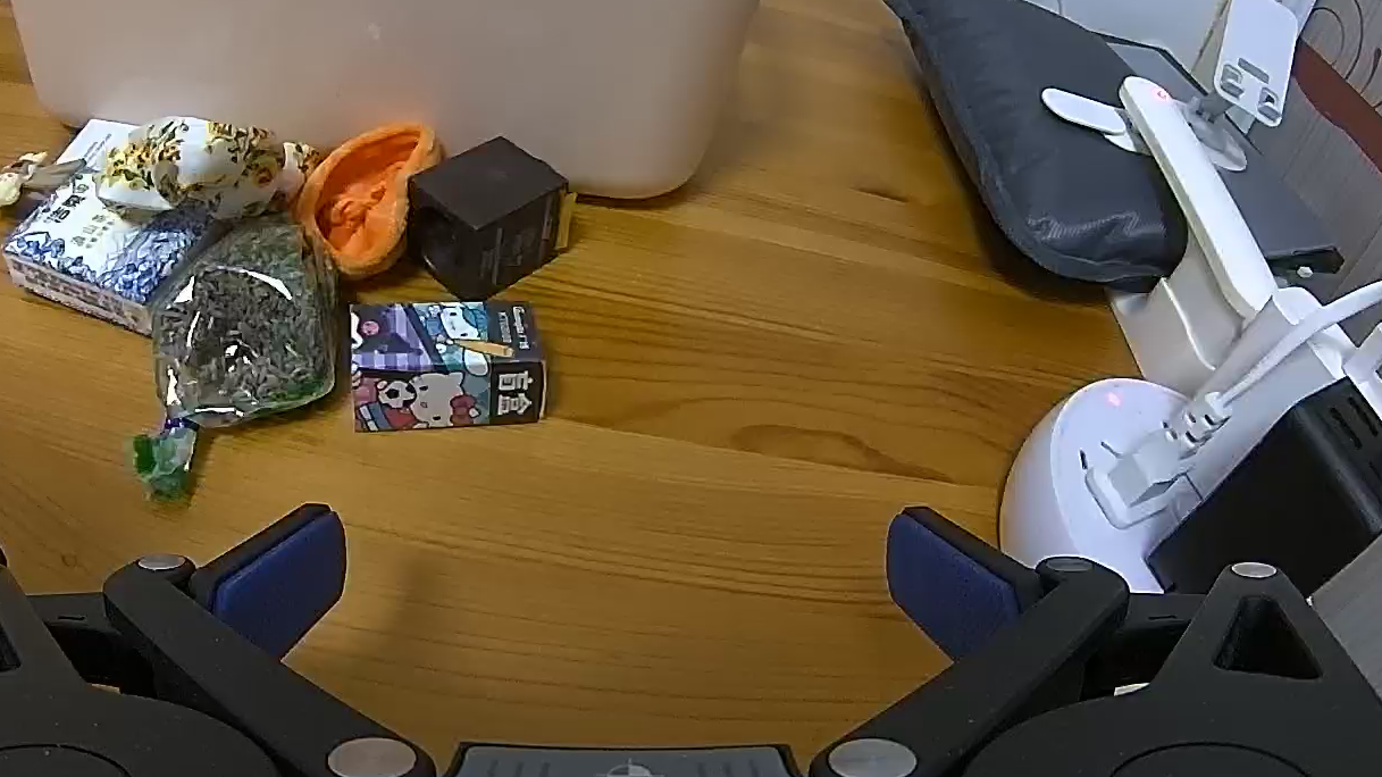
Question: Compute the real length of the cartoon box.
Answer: ~5.1 cm

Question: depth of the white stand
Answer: ~27.2 cm

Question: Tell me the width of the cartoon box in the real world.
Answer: ~3.4 cm

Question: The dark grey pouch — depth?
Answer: ~32.3 cm

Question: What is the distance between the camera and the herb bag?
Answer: ~20.7 cm

